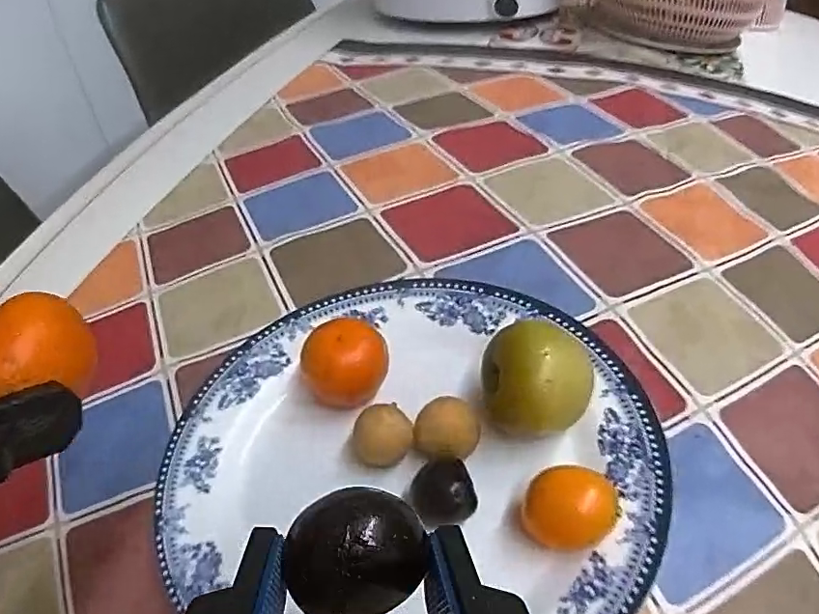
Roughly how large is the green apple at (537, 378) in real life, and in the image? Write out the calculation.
Actual size ≈ 4.6 cm
Endpoints: (537, 320), (537, 433)
Apparent size = 433 - 320 = 113 px
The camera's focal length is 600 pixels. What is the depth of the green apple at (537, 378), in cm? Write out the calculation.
Distance from the camera = focal length · actual size / apparent size = 600 · 4.6 / 113 = 24.4 cm
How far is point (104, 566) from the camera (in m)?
0.247
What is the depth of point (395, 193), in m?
0.393
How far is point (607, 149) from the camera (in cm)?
39.5
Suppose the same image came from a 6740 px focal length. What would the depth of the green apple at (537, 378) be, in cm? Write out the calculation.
Distance from the camera = focal length · actual size / apparent size = 6740 · 4.6 / 113 = 274.4 cm
